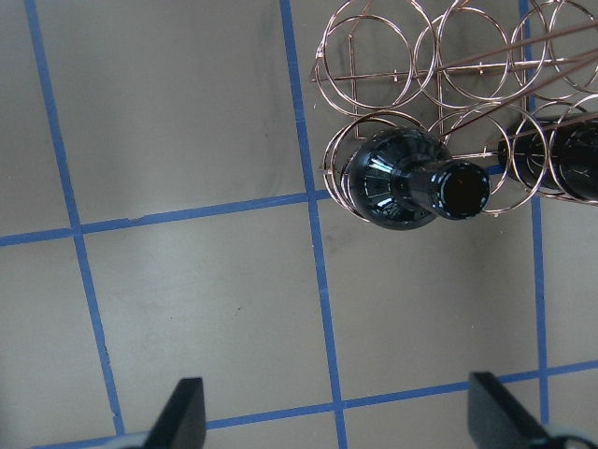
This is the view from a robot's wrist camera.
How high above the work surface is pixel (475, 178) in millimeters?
252

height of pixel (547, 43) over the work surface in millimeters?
16

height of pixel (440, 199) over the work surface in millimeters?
252

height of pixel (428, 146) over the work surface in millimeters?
164

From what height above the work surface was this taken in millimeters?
447

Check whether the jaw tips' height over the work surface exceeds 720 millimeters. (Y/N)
N.

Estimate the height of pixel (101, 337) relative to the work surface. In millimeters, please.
0

